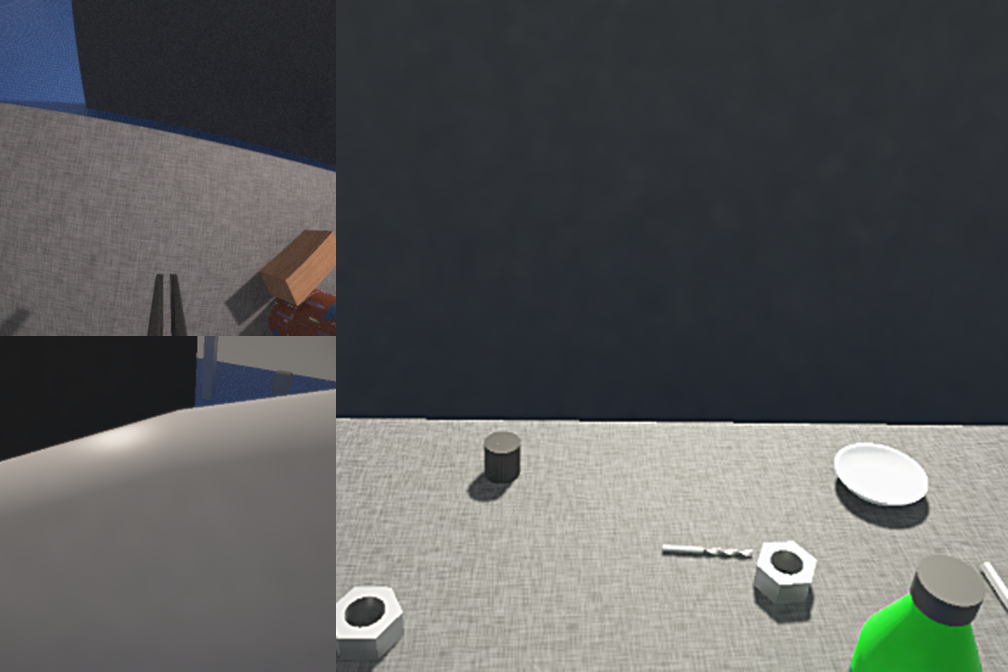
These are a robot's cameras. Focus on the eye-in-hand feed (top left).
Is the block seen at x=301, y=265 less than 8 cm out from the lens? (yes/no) No.
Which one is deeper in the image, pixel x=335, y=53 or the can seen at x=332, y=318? Pixel x=335, y=53.
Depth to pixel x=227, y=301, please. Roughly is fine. 21 cm.
